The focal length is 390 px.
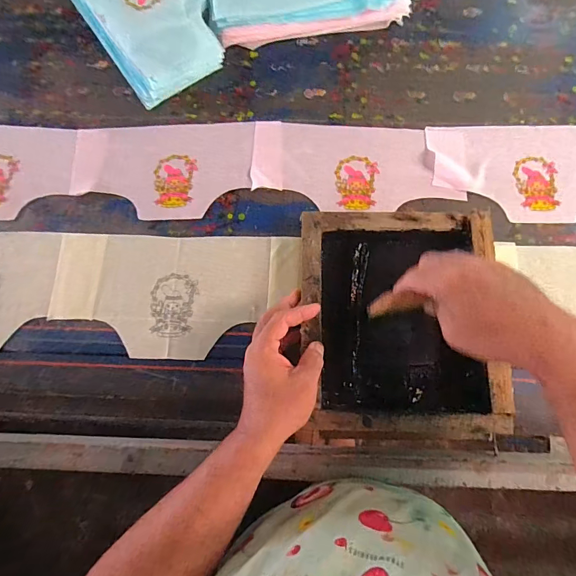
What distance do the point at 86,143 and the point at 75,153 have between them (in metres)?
0.022

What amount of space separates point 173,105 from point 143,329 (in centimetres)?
34.5

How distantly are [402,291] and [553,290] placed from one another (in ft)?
0.831

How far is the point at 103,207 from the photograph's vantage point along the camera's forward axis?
1.847 feet

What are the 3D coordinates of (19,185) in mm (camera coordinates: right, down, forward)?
(-389, -150, 573)

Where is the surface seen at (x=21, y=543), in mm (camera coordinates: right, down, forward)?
(-914, 875, 1412)

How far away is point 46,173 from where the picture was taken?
0.573m

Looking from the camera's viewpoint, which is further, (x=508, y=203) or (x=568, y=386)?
(x=508, y=203)

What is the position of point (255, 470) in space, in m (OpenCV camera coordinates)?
(-0.031, 0.178, 0.389)

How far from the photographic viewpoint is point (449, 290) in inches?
13.24

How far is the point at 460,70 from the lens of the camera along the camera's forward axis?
1.895ft

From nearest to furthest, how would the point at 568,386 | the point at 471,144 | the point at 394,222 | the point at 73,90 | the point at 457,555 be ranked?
1. the point at 568,386
2. the point at 457,555
3. the point at 394,222
4. the point at 471,144
5. the point at 73,90

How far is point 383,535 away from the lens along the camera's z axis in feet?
1.175

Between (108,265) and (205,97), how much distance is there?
0.293 meters

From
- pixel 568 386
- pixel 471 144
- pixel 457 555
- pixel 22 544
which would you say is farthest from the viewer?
pixel 22 544

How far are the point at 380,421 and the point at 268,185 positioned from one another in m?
0.346

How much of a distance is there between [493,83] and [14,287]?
758 millimetres

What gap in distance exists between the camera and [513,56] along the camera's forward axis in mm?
577

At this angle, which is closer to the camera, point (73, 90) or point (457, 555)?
point (457, 555)

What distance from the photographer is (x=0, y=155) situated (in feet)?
1.928

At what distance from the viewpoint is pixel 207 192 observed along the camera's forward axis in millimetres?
555

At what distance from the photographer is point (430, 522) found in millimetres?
389

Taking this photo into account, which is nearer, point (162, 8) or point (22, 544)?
point (162, 8)
